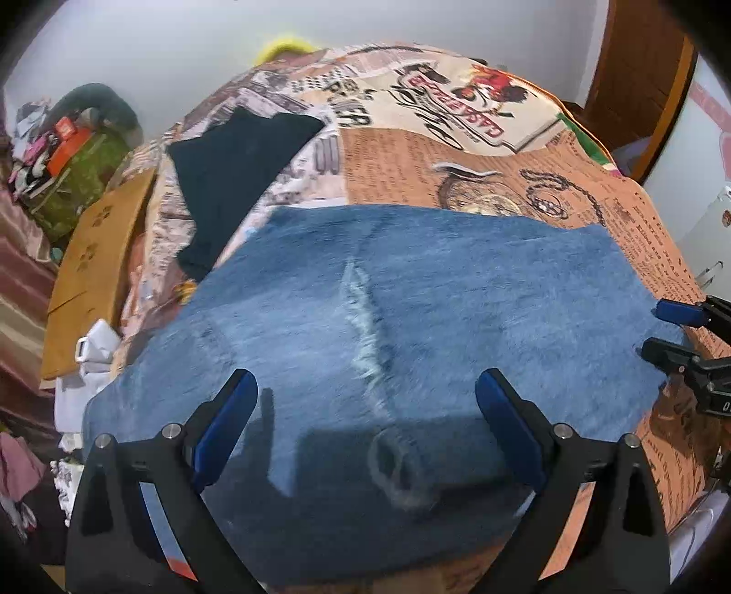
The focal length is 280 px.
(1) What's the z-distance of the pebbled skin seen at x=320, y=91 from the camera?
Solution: No pebbled skin visible.
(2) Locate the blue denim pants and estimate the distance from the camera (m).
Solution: x=411, y=320, 0.154 m
